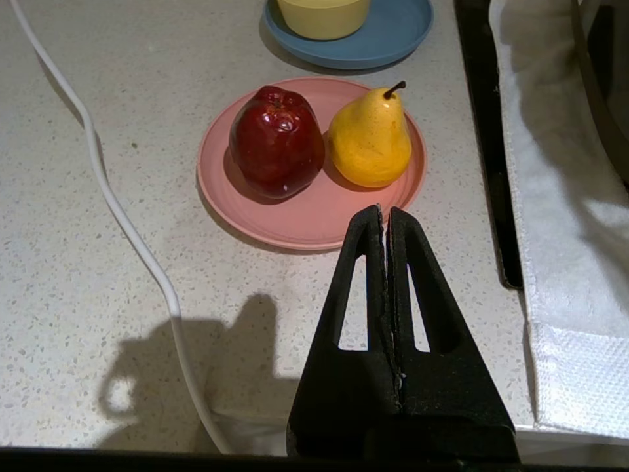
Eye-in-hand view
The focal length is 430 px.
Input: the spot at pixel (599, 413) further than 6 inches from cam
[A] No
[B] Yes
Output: B
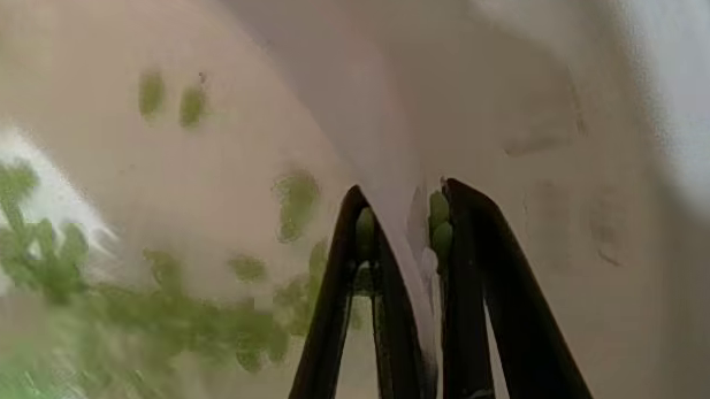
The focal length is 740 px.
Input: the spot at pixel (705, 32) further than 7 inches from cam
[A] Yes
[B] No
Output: A
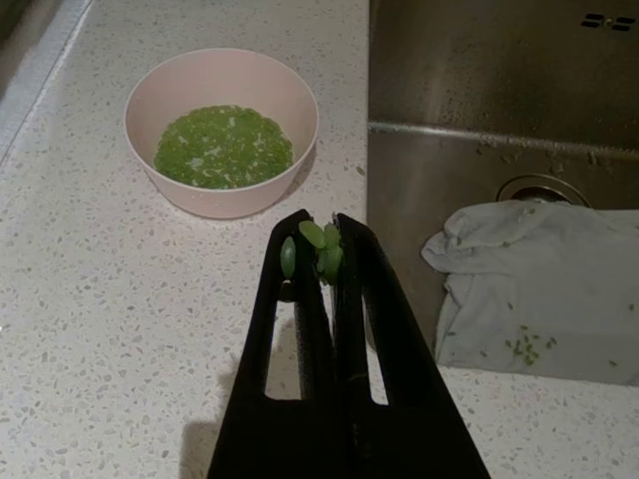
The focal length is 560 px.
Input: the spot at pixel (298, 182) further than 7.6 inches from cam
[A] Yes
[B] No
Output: A
